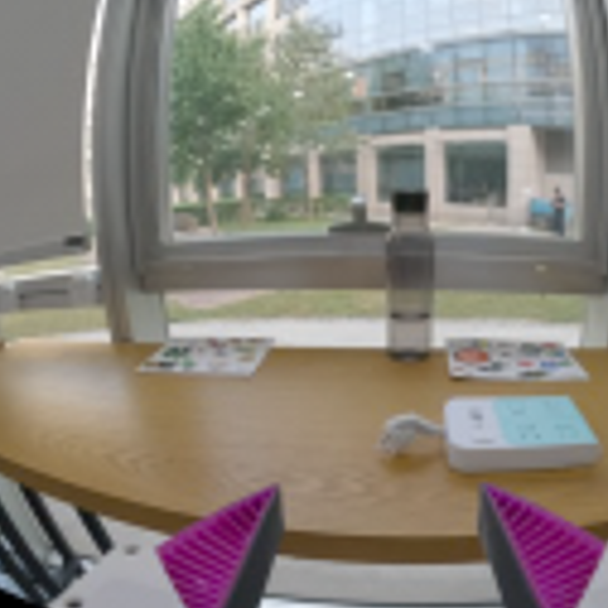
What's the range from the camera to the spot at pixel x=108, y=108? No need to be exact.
That's 691 mm.

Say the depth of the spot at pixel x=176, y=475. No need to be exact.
Roughly 398 mm from the viewpoint.

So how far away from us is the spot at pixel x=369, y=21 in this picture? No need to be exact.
Maybe 635 mm.

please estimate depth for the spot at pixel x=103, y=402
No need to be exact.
It's 558 mm away.

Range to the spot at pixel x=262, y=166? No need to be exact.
Around 765 mm.

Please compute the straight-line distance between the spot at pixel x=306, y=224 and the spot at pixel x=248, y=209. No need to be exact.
Just about 118 mm.

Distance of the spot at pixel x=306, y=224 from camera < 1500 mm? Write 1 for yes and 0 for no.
1

